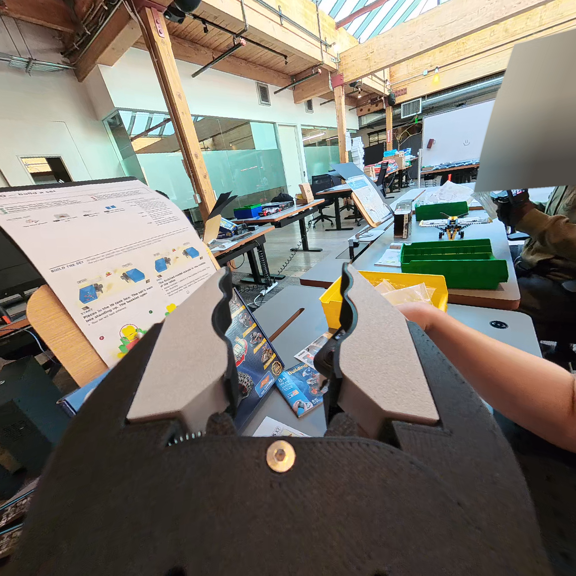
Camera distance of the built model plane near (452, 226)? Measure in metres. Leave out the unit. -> 1.140
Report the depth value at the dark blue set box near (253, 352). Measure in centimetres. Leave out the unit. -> 51.2
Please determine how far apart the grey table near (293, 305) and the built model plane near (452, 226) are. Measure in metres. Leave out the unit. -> 0.876
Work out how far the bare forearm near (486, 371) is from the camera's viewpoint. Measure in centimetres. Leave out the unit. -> 32.4
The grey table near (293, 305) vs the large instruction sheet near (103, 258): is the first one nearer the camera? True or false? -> false
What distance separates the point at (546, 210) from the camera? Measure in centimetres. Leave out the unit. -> 90.5
